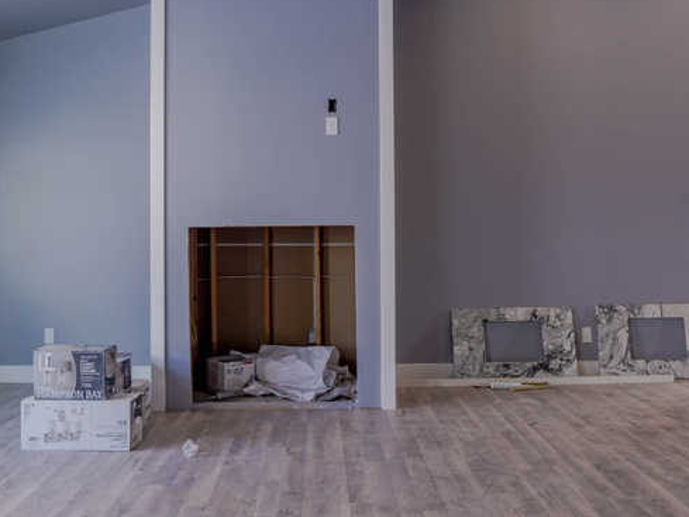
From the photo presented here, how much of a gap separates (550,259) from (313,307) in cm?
182

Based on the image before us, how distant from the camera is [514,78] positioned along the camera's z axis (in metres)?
5.39

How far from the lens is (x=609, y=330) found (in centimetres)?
547

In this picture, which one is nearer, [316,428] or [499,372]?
[316,428]

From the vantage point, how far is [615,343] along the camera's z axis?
548 cm

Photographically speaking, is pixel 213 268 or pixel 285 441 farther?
pixel 213 268

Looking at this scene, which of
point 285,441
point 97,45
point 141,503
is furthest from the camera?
point 97,45

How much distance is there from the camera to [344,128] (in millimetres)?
4524

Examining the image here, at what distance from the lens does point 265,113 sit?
14.9 feet

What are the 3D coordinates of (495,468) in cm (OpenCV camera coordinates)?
(71, 99, 351)

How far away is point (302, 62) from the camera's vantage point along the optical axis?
4.53 meters

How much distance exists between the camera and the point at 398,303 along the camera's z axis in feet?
17.7

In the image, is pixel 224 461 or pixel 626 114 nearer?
pixel 224 461

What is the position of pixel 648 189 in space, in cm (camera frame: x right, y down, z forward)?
(232, -54, 549)

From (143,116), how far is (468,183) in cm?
250

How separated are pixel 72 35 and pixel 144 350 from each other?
246 centimetres

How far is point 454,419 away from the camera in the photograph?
174 inches

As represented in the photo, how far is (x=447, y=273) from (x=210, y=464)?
8.18ft

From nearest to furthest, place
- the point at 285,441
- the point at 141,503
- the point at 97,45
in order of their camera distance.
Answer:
the point at 141,503 < the point at 285,441 < the point at 97,45

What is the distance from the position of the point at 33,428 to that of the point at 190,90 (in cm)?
221

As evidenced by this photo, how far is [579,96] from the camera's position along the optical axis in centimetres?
543

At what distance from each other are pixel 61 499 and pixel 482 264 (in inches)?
132

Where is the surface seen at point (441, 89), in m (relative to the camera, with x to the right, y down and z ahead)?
(0.73, -1.28, 5.35)
